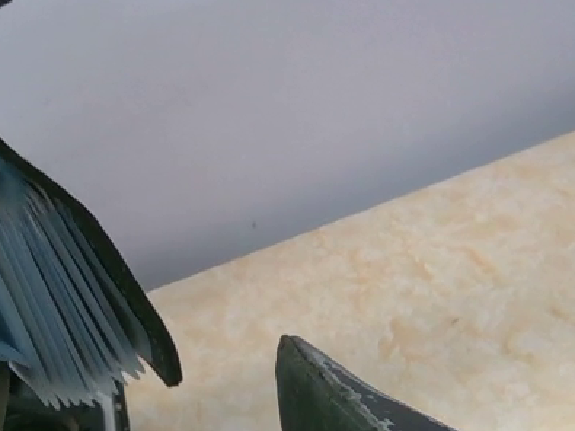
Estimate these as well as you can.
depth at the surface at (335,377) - 11.5 cm
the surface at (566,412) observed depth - 51.0 cm
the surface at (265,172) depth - 77.6 cm
